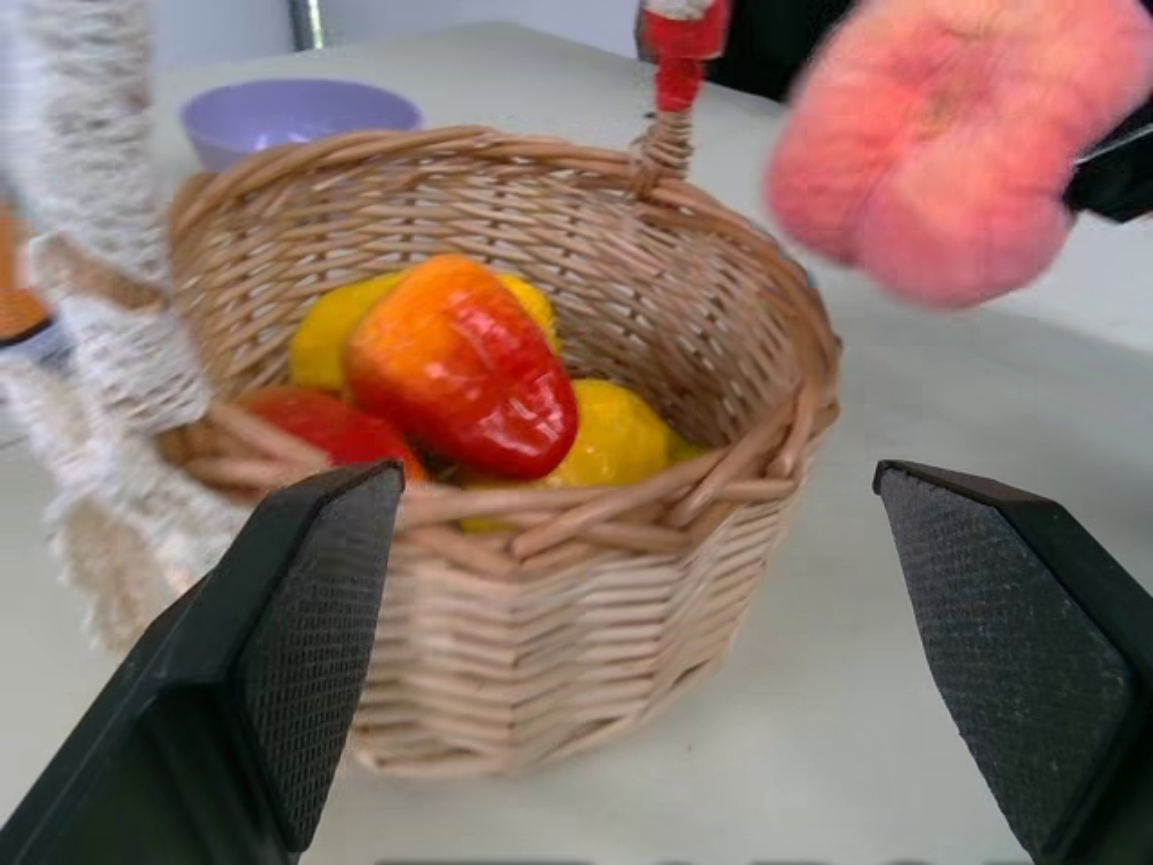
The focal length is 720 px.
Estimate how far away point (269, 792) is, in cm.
6.4
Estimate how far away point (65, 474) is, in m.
0.132
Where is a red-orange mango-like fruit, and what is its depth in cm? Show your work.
Pixel: (465, 372)
Edges: (378, 301), (574, 439)
Size in the image = sqrt((574 - 378)**2 + (439 - 301)**2) = 240 px
Real size ~ 6.9 cm
Distance = focal length * real size / size in the image = 720 * 6.9 / 240 = 20.7 cm
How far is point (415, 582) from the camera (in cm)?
13.3
